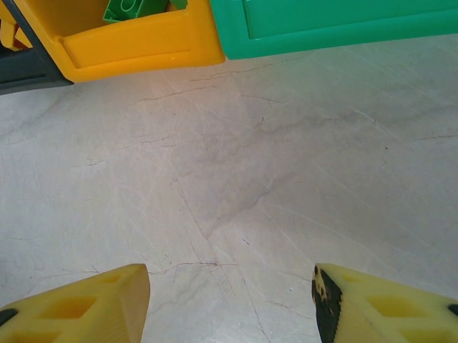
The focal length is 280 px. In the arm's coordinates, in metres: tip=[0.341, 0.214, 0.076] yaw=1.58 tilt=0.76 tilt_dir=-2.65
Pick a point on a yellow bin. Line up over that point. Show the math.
Yellow bin: pixel (89, 49)
Where the gripper would land: (277, 258)
Offset right in the image ≈ -0.104 m
Offset up in the image ≈ 0.128 m
Image right, in the arm's axes = (cos(yaw), sin(yaw)) = (cos(1.58), sin(1.58)) = (-0.009, 1.000)
Image up, in the arm's axes = (-sin(yaw), cos(yaw)) = (-1.000, -0.009)
Move = offset right · image right + offset up · image up = -0.104 · (-0.009, 1.000) + 0.128 · (-1.000, -0.009) = (-0.127, -0.105) m
Goal = tip + move = (0.341, 0.214) + (-0.127, -0.105) = (0.214, 0.109) m
Length of the move = √((-0.127)² + (-0.105)²) = 0.165 m
Already lined up (within 0.02 m)? 0.165 ≥ 0.02, so no
